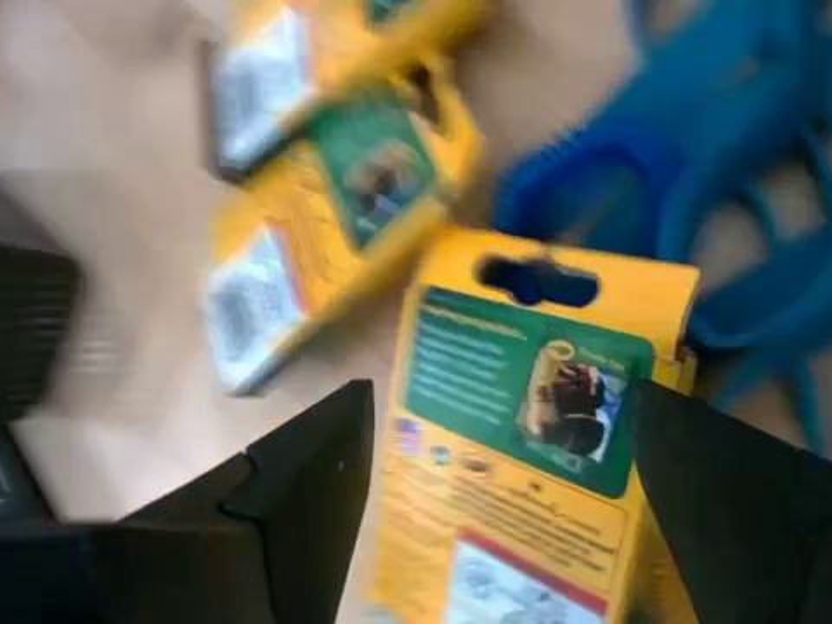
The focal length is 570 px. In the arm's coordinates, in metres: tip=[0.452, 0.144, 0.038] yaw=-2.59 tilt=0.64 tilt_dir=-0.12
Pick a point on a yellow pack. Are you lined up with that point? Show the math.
Yellow pack: at (527, 416)
Where the gripper would land if lowered straight down: (529, 400)
Error right in the image ≈ 0.000 m
Error up in the image ≈ -0.004 m
Image right, in the arm's axes = (cos(yaw), sin(yaw)) = (cos(-2.59), sin(-2.59)) = (-0.852, -0.524)
Image up, in the arm's axes = (-sin(yaw), cos(yaw)) = (0.524, -0.852)
Move = error right * image right + error up * image up = 0.000 * (-0.852, -0.524) + (-0.004) * (0.524, -0.852) = (-0.002, 0.003) m
Target = tip + move = (0.452, 0.144) + (-0.002, 0.003) = (0.450, 0.147) m
Distance to move = sqrt((-0.002)^2 + 0.003^2) = 0.004 m
Lined up (within 0.02 m)? 0.004 < 0.02, so yes
